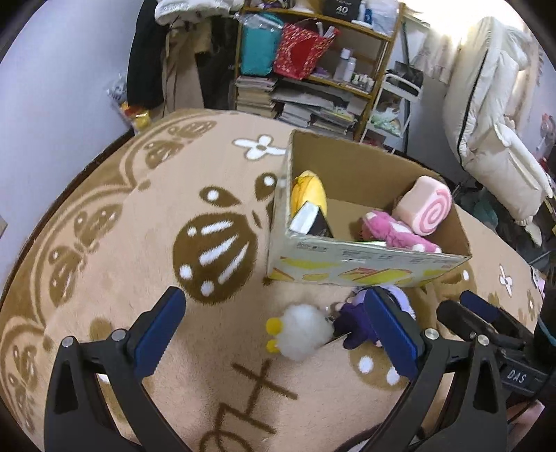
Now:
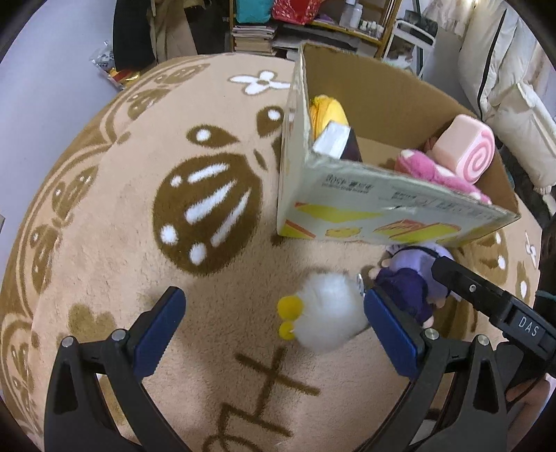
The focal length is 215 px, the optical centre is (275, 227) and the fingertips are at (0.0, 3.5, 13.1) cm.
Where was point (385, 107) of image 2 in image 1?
[357, 176]
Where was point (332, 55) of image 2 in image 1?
[315, 140]
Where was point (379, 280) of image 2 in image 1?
[342, 311]
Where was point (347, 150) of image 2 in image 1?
[315, 224]
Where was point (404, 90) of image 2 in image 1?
[374, 161]
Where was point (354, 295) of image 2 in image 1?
[322, 320]
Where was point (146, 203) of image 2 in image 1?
[167, 247]
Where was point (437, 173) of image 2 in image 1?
[392, 230]
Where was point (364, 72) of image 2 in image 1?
[340, 151]
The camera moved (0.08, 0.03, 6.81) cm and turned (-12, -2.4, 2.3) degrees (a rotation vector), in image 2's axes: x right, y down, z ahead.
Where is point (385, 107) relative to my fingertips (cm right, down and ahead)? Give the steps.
In image 1: (357, 176)
Lens distortion: too large to triangulate
Depth ≈ 19.0 cm
Right of the camera ≈ 12.4 cm
Down from the camera ≈ -13.3 cm
From the fingertips = (right, down, depth) − fingertips = (12.4, -13.3, 19.0) − (0.0, 3.5, 13.1) = (12.4, -16.8, 5.9) cm
If I closed now, would that point be between the fingertips? no
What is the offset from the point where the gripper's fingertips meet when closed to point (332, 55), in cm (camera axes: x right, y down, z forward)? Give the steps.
In image 1: (315, 140)
Lens distortion: too large to triangulate
Depth ≈ 14.2 cm
Right of the camera ≈ 5.2 cm
Down from the camera ≈ -15.4 cm
From the fingertips = (right, down, depth) − fingertips = (5.2, -15.4, 14.2) − (0.0, 3.5, 13.1) = (5.2, -18.9, 1.1) cm
If I closed now, would that point be between the fingertips? no
